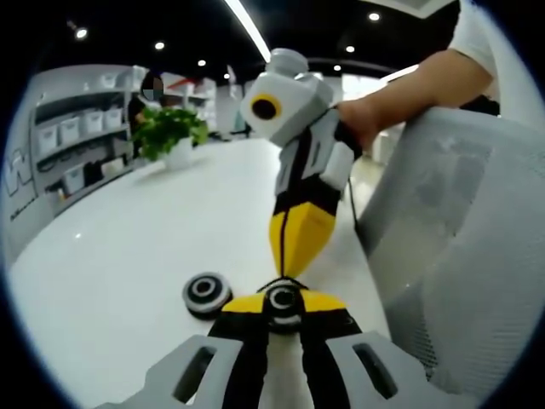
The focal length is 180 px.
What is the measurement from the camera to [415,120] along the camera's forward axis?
159 mm

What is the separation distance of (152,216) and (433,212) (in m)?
0.437

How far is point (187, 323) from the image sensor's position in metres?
0.116

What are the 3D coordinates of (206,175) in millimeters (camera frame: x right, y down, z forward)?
(-228, -109, 537)

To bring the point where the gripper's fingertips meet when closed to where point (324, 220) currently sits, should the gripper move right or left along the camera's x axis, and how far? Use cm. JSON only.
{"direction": "right", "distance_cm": 2.7}

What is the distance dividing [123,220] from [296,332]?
1.321ft

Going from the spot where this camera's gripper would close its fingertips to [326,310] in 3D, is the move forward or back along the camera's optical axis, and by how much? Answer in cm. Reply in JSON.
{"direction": "back", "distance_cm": 3.6}

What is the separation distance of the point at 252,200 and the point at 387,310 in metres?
0.278

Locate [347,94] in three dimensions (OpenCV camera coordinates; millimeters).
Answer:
(1988, -3282, 4121)

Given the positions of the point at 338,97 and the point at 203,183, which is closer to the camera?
the point at 203,183

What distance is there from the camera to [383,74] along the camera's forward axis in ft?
11.268

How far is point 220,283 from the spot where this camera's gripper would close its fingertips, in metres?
0.056

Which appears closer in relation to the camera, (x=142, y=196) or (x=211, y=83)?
(x=142, y=196)

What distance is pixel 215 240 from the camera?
22.5 cm

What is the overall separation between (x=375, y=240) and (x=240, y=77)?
5.741 meters

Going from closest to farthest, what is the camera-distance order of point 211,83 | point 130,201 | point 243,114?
point 243,114, point 130,201, point 211,83

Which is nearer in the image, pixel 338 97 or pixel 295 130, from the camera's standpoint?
pixel 295 130

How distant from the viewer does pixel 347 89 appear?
4069mm

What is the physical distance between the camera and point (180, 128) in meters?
0.584

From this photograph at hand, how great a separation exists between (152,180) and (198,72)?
175.27 inches

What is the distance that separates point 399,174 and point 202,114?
4328 mm

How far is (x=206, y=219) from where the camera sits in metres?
0.278

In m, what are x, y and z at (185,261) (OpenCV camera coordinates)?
(-0.110, 0.061, 0.188)

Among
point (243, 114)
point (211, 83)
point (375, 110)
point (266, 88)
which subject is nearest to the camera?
point (266, 88)

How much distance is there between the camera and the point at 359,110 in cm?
16.9

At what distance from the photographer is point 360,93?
13.199 feet

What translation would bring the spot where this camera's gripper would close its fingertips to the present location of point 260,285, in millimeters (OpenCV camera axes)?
(-20, 12, 43)
